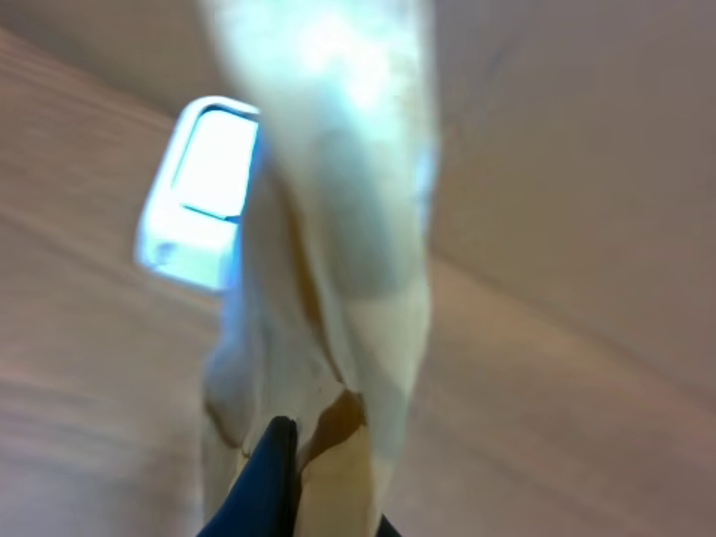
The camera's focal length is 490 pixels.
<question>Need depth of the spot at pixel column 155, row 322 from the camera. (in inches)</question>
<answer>About 13.2 inches</answer>
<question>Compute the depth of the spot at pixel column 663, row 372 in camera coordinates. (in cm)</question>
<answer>About 51.5 centimeters</answer>
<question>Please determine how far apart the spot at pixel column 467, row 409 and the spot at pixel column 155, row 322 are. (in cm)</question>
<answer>About 25.7 centimeters</answer>
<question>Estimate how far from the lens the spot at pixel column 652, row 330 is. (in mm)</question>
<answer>About 472 millimeters</answer>
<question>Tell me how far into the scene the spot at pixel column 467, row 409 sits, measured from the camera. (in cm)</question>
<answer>About 40.8 centimeters</answer>
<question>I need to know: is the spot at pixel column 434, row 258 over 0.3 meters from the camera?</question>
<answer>Yes</answer>
